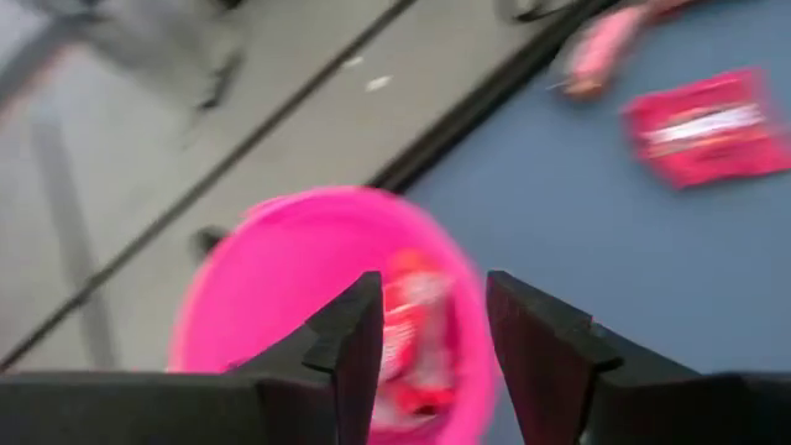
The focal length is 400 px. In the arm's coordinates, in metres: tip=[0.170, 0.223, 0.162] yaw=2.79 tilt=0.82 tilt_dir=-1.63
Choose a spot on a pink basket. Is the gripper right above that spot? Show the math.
Pink basket: at (266, 291)
Spot straight below the gripper: (466, 331)
Gap right in the image ~ -0.118 m
Gap up in the image ~ 0.032 m
Image right, in the arm's axes = (cos(yaw), sin(yaw)) = (cos(2.79), sin(2.79)) = (-0.939, 0.344)
Image up, in the arm's axes = (-sin(yaw), cos(yaw)) = (-0.344, -0.939)
Move = gap right * image right + gap up * image up = -0.118 * (-0.939, 0.344) + 0.032 * (-0.344, -0.939) = (0.100, -0.071) m
New position = tip + move = (0.170, 0.223) + (0.100, -0.071) = (0.270, 0.152) m
Distance to move = sqrt(0.100**2 + (-0.071)**2) = 0.123 m
Lined up (within 0.02 m)? 0.123 >= 0.02, so no
